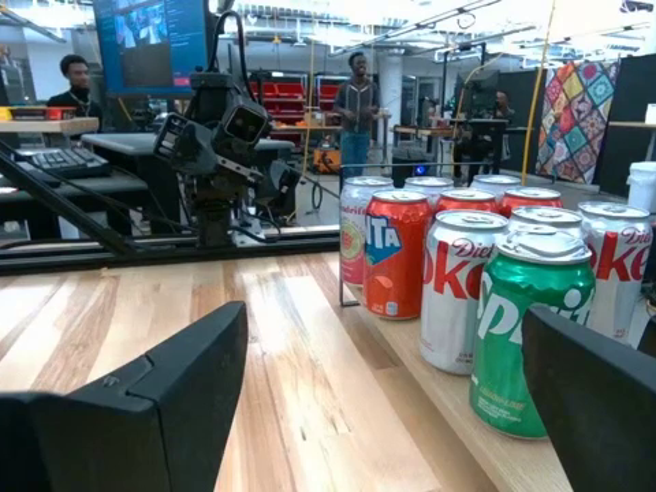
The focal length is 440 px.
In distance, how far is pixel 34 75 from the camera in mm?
4396

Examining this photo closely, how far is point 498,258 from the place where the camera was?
27.8cm

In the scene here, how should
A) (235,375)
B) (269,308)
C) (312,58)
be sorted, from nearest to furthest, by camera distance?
(235,375) → (269,308) → (312,58)

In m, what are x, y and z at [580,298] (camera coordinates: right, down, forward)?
(0.152, 0.032, 0.254)

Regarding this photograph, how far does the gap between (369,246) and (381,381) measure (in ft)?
0.435

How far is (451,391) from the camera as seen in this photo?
0.335 m

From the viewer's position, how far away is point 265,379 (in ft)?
1.402

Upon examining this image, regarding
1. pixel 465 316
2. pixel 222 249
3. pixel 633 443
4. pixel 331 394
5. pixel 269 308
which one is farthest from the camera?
pixel 222 249

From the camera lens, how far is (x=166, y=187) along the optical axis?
1308 mm

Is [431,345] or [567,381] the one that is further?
[431,345]

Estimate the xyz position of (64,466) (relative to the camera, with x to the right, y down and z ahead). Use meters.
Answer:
(-0.027, 0.022, 0.045)

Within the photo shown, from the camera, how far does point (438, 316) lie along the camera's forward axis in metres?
0.347

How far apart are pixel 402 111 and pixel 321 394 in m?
5.002

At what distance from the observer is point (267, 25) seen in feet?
15.577

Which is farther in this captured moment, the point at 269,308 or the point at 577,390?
the point at 269,308

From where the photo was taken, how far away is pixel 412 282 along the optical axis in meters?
0.419

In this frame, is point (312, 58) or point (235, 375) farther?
point (312, 58)

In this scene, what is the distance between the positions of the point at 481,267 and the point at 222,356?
0.273m

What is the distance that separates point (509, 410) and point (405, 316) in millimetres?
161

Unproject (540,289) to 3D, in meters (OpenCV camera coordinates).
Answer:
(0.126, 0.025, 0.252)

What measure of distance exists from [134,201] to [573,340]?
1388 mm

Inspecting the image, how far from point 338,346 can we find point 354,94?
452.4 centimetres

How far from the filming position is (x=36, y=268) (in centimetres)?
73.4
